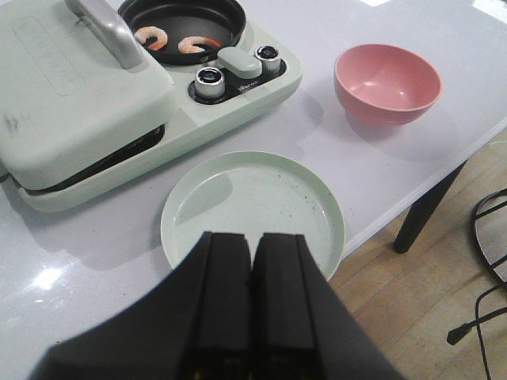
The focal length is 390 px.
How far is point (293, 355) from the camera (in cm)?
6.8
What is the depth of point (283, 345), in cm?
6.9
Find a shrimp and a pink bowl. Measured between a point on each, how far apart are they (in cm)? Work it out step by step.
Shrimp: pixel (187, 45), depth ≈ 49.4 cm
Pink bowl: pixel (386, 86), depth ≈ 55.0 cm
Offset in the image plane ≈ 27.3 cm
Depth offset = 55.0 − 49.4 = 5.6 cm
Straight-line distance = √(offset in the image plane² + depth offset²) = √(27.3² + 5.6²) = 27.9 cm
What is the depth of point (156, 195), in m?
0.426
